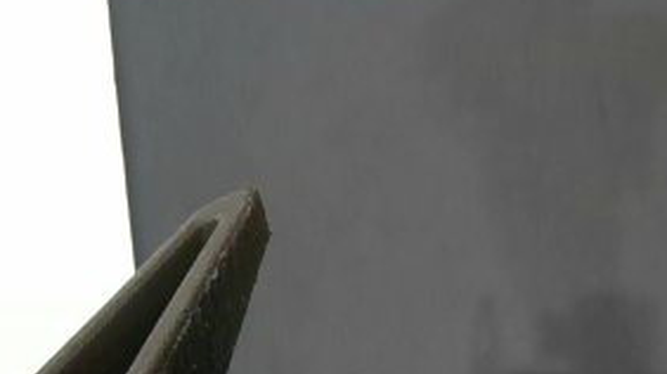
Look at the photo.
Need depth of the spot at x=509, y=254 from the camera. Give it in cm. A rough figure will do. 41 cm.
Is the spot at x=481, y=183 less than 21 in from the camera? Yes.
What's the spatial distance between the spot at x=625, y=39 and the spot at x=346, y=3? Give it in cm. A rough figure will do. 16 cm.
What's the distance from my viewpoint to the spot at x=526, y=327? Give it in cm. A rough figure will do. 41 cm.
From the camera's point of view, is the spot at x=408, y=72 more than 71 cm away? No.
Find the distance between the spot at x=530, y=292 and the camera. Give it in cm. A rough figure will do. 41 cm.
